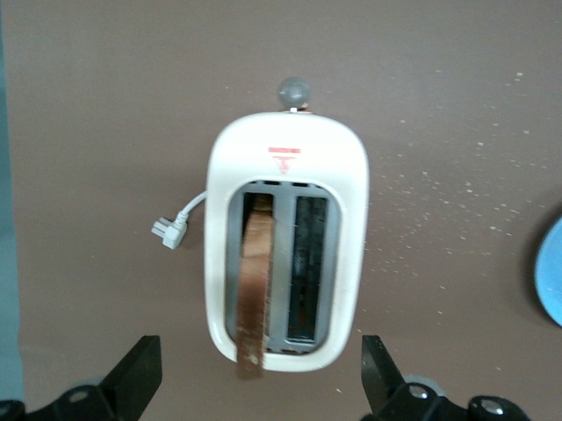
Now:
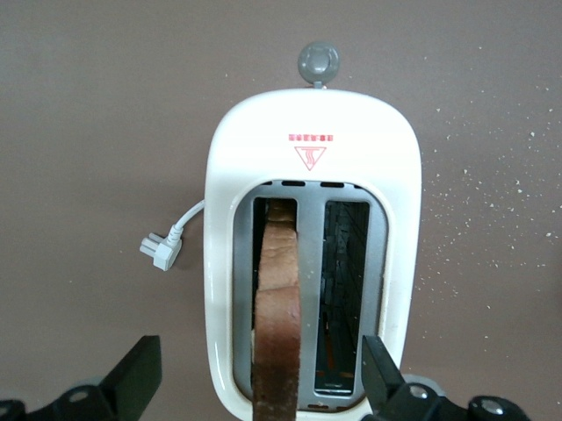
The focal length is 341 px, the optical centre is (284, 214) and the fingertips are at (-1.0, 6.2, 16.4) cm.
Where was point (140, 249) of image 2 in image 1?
[152, 230]
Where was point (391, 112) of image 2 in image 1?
[344, 133]
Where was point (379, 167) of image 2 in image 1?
[335, 172]
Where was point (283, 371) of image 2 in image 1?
[254, 307]
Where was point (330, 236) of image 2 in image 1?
[306, 223]
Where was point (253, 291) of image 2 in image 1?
[240, 260]
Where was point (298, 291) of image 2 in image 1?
[270, 259]
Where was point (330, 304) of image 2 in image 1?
[306, 278]
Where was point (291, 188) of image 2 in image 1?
[270, 186]
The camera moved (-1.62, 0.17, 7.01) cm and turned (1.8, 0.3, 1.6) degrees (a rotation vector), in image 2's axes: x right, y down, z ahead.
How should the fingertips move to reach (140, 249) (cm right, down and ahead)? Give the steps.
Same point in image 1: (152, 230)
Lens distortion: small, but there's too little parallax to triangulate reliably
Estimated depth ≈ 35.8 cm
Right of the camera = (x - centre x) * depth / focal length = (140 - 284) * 35.8 / 341 = -15.1 cm
Down from the camera = (y - centre y) * depth / focal length = (249 - 214) * 35.8 / 341 = 3.7 cm
From the fingertips = (right, down, depth) - fingertips = (-15.1, 3.7, 35.8) - (-1.0, 6.2, 16.4) = (-14.1, -2.5, 19.4) cm
Between the fingers? no
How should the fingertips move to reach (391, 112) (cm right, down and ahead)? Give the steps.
Same point in image 1: (344, 133)
Lens distortion: small
Without the rotation = (344, 133) rotated by (-1.8, -0.3, -1.6) degrees = (340, 143)
Parallax in x = 340 - 391 = -51 px
Pixels from centre = 340 - 284 = 56 px
Depth = (focal length * move right - pixels from centre * move ahead) / parallax = (341 * (-1.62) - 56 * 7.01) / (-51) = (-552.42 - 392.56) / (-51) = -944.98 / (-51) = 18.5 cm
Right of the camera = (x - centre x) * depth / focal length = (391 - 284) * 18.5 / 341 = 5.8 cm
Down from the camera = (y - centre y) * depth / focal length = (112 - 214) * 18.5 / 341 = -5.5 cm
From the fingertips = (right, down, depth) - fingertips = (5.8, -5.5, 18.5) - (-1.0, 6.2, 16.4) = (6.8, -11.7, 2.1) cm
Between the fingers? no
